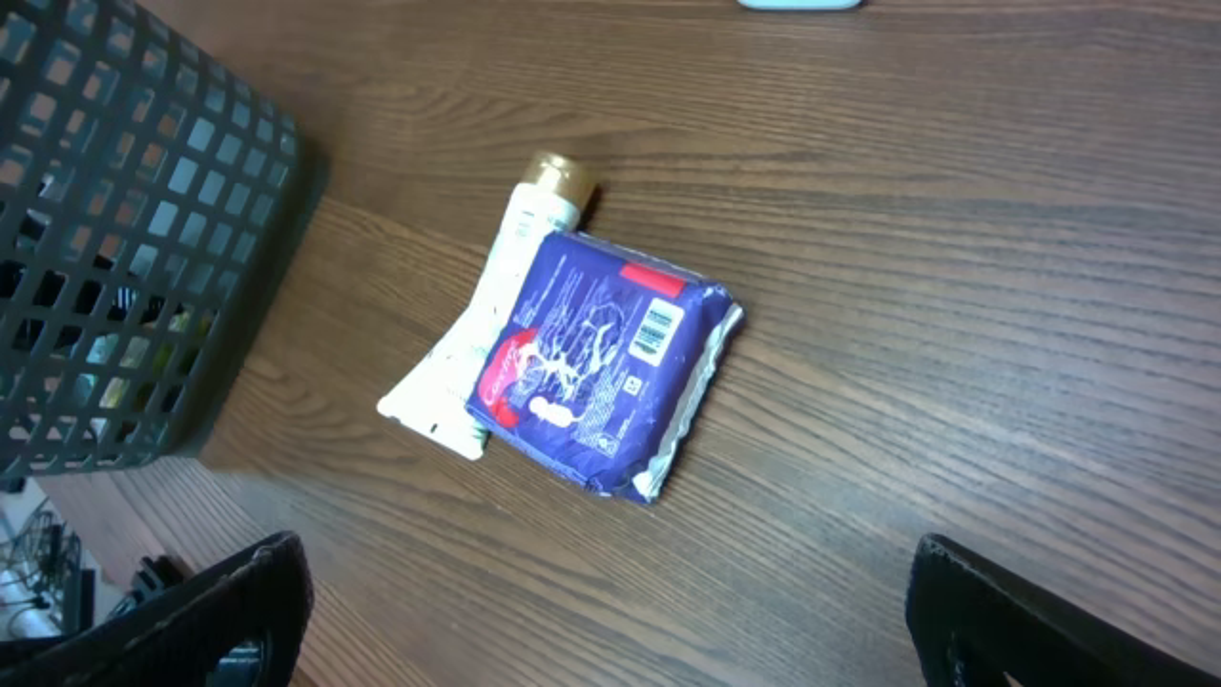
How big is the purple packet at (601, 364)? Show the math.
Real size ~ 13.0 cm
Edges: (551, 469), (653, 257)
Size in pixels = sqrt((653 - 551)**2 + (469 - 257)**2) = 235 px
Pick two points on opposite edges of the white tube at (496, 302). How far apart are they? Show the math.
Real size ~ 20.9 cm
Edges: (426, 437), (570, 161)
Size in pixels = sqrt((570 - 426)**2 + (437 - 161)**2) = 311 px
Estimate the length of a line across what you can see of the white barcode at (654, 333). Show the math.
Real size ~ 3.3 cm
Edges: (642, 359), (670, 303)
Size in pixels = sqrt((670 - 642)**2 + (359 - 303)**2) = 63 px
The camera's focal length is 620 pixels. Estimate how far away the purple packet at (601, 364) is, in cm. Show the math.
Depth = focal length * real size / size in pixels = 620 * 13.0 / 235 = 34.3 cm
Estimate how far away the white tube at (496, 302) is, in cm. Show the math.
Depth = focal length * real size / size in pixels = 620 * 20.9 / 311 = 41.7 cm
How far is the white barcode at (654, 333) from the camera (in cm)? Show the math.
Depth = focal length * real size / size in pixels = 620 * 3.3 / 63 = 32.5 cm
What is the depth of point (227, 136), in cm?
49.1
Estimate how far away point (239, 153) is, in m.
0.50
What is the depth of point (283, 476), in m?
0.53
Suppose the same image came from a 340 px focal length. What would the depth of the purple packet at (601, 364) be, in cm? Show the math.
Depth = focal length * real size / size in pixels = 340 * 13.0 / 235 = 18.8 cm
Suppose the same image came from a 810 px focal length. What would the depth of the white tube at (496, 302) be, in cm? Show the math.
Depth = focal length * real size / size in pixels = 810 * 20.9 / 311 = 54.4 cm
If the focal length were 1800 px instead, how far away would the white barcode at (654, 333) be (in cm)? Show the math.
Depth = focal length * real size / size in pixels = 1800 * 3.3 / 63 = 94.3 cm
